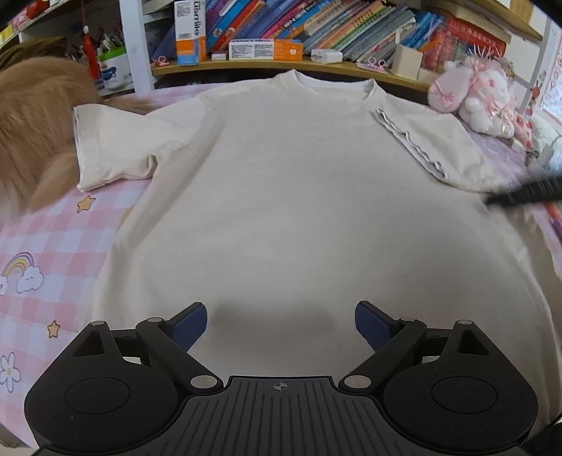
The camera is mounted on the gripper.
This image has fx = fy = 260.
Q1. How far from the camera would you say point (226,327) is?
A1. Point (226,327) sits about 160 millimetres away.

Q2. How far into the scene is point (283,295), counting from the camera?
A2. Around 177 millimetres.

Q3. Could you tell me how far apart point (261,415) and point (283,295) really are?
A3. ~128 millimetres

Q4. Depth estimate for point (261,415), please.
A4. Roughly 49 millimetres.

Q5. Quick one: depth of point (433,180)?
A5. About 273 millimetres from the camera.

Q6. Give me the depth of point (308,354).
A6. About 152 millimetres.

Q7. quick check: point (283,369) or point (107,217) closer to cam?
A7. Point (283,369) is nearer the lens.

